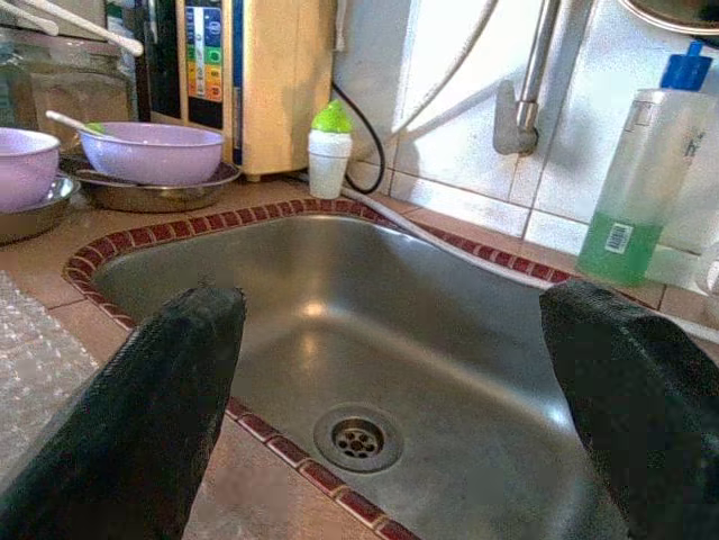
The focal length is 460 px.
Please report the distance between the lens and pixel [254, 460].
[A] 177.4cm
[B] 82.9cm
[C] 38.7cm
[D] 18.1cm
D
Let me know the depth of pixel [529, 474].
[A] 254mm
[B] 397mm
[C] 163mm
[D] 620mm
B
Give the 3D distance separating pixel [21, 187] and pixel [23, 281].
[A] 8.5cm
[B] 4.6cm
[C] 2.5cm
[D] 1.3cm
A
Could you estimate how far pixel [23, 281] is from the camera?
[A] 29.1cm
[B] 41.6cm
A
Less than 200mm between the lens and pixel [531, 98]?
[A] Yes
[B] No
B
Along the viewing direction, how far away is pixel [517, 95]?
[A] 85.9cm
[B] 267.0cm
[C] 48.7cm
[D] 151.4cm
C
